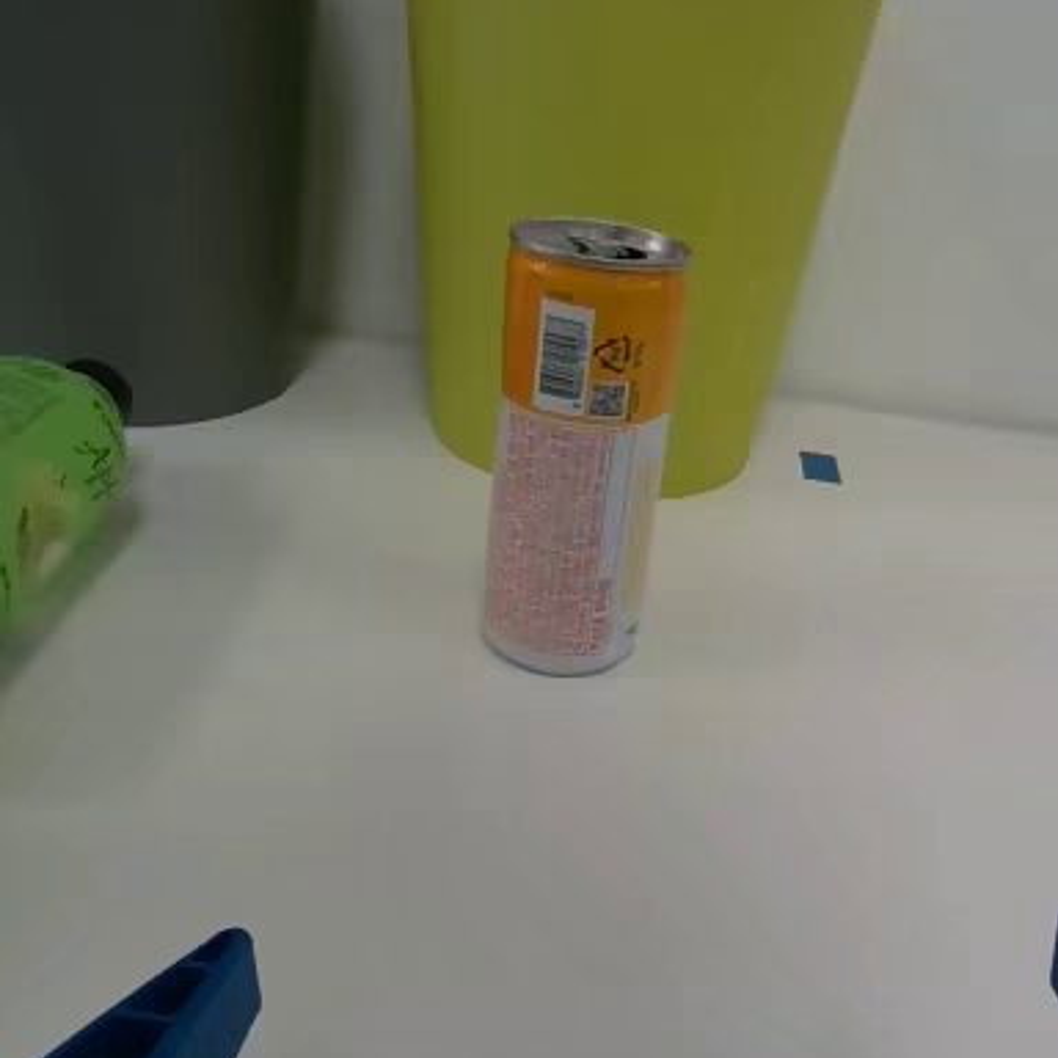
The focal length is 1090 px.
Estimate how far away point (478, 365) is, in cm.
45.9
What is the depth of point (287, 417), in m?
0.505
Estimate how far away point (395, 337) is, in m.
0.615
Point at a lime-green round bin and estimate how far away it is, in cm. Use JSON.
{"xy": [646, 139], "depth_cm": 39.0}
